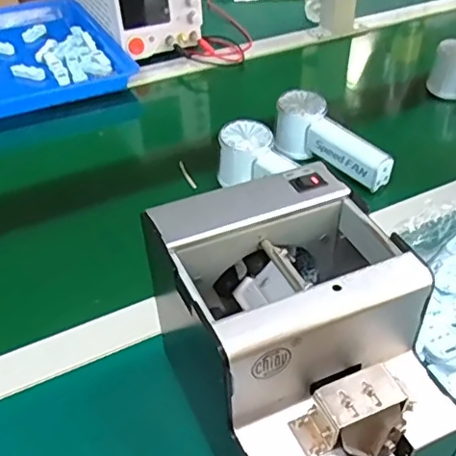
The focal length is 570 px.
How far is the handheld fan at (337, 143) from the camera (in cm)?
62.2
